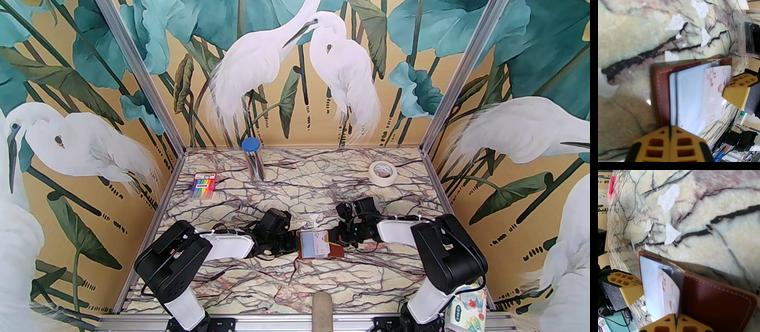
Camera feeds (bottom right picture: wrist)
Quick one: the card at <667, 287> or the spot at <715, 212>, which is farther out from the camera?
the card at <667, 287>
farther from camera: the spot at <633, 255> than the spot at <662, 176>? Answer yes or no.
yes
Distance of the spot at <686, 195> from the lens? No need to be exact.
roughly 84 mm
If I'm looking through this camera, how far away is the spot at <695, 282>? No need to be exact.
roughly 80 mm
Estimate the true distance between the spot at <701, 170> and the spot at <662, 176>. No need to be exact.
roughly 54 mm
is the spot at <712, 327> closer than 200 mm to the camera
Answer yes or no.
yes
